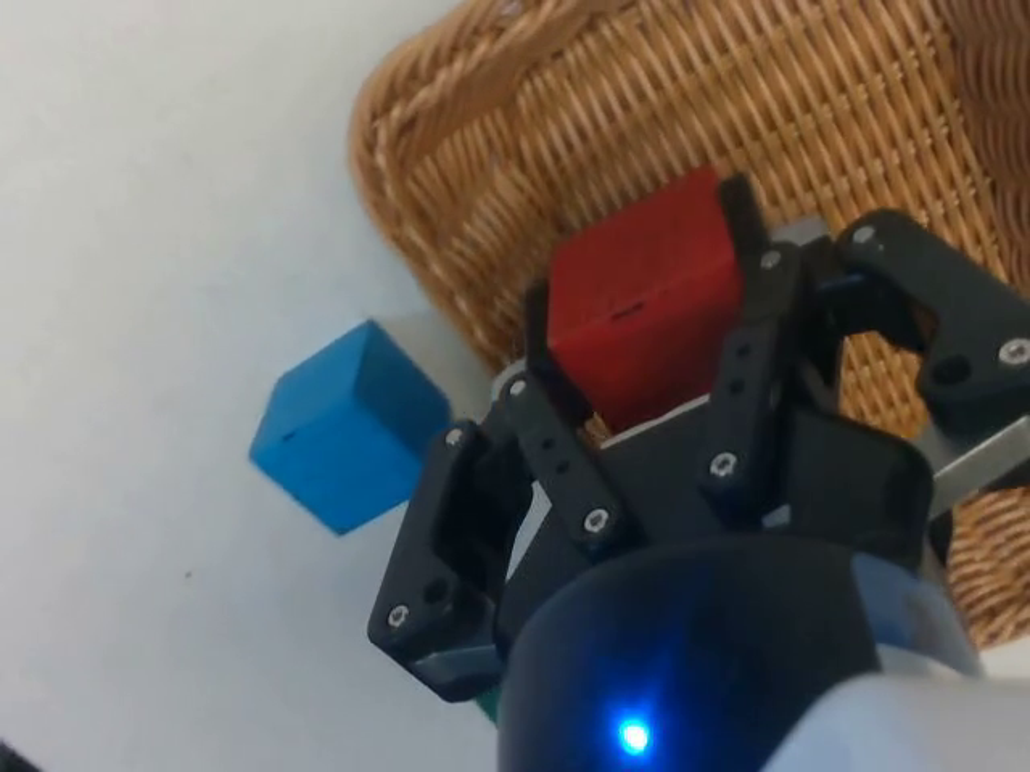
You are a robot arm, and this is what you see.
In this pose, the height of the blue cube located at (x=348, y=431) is 50 millimetres.
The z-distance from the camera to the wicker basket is 309 millimetres.
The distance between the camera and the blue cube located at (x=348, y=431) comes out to 339 millimetres.
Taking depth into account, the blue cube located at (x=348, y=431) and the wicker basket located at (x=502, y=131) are 114 millimetres apart.
